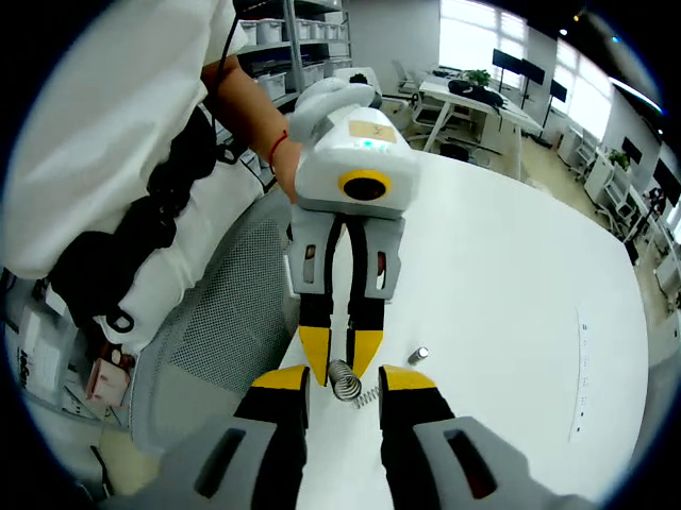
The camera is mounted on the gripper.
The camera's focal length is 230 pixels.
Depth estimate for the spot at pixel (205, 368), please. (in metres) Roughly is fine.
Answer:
About 0.25 metres.
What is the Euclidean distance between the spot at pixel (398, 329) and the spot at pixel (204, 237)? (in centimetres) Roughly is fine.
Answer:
About 30 centimetres.
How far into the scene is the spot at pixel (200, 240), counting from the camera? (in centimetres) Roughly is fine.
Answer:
About 20 centimetres.
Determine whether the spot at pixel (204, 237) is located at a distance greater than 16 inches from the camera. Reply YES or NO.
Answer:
NO.
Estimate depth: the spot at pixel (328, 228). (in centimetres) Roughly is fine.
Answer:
About 16 centimetres.
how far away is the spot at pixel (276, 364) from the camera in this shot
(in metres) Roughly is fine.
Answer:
About 0.35 metres.
